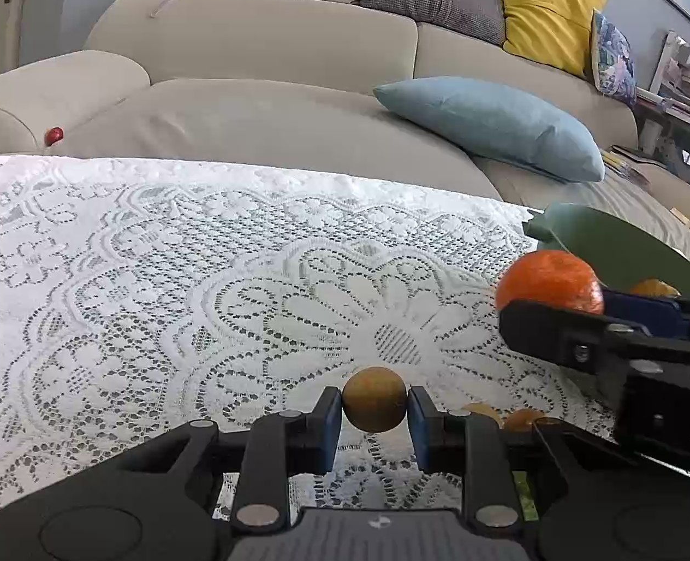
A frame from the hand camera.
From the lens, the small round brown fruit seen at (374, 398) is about 5.5 inches away.
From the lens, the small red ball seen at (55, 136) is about 19.9 inches away.
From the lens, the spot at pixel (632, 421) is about 2.8 inches away.
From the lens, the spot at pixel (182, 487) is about 2.6 inches away.
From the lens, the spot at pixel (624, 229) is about 12.0 inches away.
